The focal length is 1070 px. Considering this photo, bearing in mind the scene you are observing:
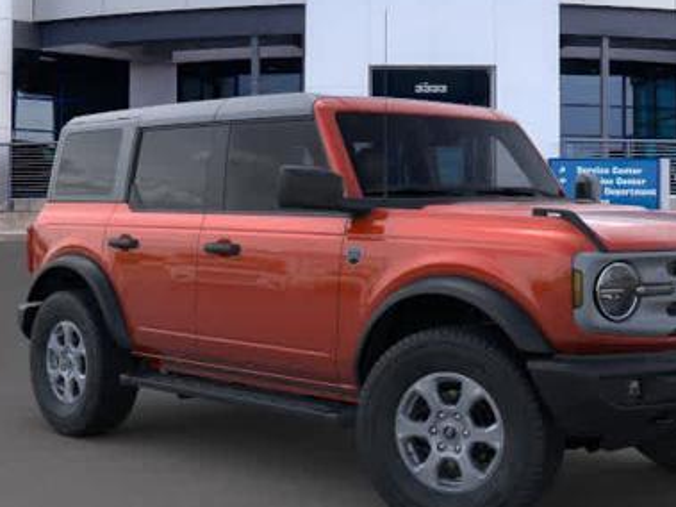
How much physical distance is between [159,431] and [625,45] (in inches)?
1032

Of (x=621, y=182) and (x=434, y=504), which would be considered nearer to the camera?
(x=434, y=504)

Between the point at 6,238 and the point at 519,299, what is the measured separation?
22.8 meters

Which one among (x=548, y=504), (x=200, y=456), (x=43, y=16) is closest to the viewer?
(x=548, y=504)

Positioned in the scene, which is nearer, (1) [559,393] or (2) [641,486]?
(1) [559,393]

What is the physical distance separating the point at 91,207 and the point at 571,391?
3.81 metres

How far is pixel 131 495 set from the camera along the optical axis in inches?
215

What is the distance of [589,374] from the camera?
4211mm

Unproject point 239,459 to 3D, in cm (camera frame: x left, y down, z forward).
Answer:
(55, 116, 619)

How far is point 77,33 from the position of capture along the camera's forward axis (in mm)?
30712

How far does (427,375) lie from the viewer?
4677 millimetres

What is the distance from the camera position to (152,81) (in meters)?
34.2

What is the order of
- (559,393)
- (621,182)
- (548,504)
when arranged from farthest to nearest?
(621,182) > (548,504) > (559,393)

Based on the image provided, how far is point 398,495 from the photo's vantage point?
474 centimetres

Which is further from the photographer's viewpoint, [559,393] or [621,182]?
[621,182]

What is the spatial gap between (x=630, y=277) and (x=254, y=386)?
2320 mm

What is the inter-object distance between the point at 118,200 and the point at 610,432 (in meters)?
3.67

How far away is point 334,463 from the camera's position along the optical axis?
603 cm

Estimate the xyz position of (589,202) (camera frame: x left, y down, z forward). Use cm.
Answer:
(-144, -29, 601)

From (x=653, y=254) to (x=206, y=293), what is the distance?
8.37 feet

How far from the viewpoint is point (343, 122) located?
561 cm

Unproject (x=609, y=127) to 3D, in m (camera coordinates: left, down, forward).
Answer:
(-8.23, -3.81, 31.84)

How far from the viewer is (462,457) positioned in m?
4.59
